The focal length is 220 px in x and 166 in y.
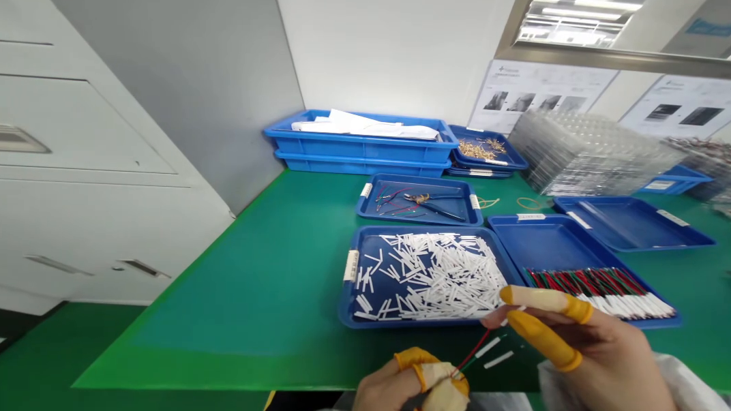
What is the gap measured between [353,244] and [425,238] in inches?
4.39

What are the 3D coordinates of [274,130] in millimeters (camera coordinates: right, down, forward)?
(-164, -185, 422)

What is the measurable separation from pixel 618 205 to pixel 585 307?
505 mm

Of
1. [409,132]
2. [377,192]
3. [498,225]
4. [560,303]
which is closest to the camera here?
[560,303]

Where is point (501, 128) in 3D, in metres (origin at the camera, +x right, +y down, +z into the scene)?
(0.384, -0.293, 0.539)

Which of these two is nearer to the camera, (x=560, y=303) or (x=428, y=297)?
(x=560, y=303)

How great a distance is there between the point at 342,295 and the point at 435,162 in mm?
349

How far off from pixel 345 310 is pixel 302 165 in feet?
1.24

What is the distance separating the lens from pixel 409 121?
1.883ft

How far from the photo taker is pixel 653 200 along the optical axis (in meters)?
0.40

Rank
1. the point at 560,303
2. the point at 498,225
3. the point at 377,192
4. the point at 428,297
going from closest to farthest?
the point at 560,303 → the point at 428,297 → the point at 498,225 → the point at 377,192

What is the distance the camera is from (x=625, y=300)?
21.1 centimetres

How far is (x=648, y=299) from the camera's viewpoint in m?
0.21

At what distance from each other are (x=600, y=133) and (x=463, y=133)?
0.29m

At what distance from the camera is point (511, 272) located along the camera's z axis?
0.26 m

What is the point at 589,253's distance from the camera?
0.30m

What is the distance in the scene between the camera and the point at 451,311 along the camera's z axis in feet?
0.79

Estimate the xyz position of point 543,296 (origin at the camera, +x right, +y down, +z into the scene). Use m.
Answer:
(0.121, 0.084, 0.133)

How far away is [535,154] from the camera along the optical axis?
0.44 meters

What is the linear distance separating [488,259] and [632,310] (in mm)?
159

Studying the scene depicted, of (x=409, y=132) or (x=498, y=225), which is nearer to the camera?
(x=498, y=225)

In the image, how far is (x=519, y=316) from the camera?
13.5cm
